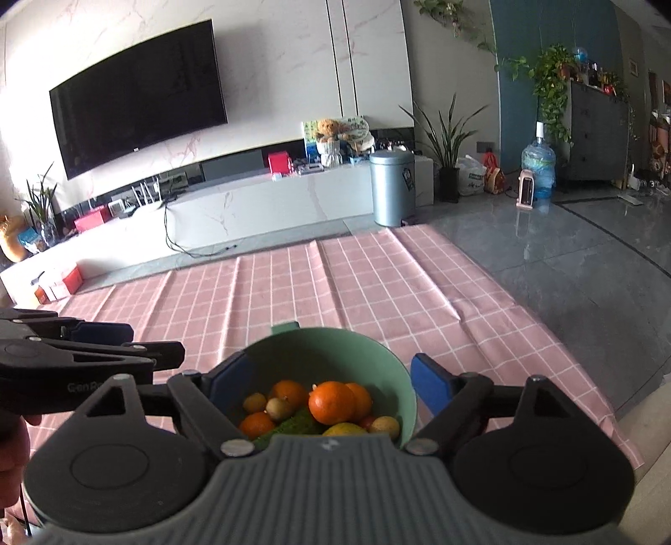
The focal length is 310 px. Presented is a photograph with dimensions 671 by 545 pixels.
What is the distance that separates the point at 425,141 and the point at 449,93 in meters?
0.43

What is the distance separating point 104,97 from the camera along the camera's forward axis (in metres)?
1.30

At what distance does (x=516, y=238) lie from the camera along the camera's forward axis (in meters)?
1.46

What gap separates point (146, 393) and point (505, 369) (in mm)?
381

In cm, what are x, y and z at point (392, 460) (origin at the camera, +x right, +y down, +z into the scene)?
(1.2, 3.4, 5.2)

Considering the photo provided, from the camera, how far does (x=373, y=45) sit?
1.56 meters

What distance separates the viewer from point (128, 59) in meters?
1.22

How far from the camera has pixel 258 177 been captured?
180.9 cm

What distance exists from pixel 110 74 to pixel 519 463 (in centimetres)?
222.8

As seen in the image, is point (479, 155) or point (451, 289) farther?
point (479, 155)

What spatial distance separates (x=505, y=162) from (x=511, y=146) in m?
0.15

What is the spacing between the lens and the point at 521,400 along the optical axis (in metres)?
0.07

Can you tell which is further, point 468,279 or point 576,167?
point 576,167

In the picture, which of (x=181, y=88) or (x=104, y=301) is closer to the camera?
(x=104, y=301)

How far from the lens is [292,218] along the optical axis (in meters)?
1.82

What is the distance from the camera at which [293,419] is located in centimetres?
27.4

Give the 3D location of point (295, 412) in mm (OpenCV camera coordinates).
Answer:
(-35, 128, 290)

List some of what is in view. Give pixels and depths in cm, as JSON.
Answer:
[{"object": "pink checked tablecloth", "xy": [335, 285], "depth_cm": 54.6}, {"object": "grey bin", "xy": [392, 188], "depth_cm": 159.1}, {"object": "wall-mounted television", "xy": [139, 122], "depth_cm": 144.9}]
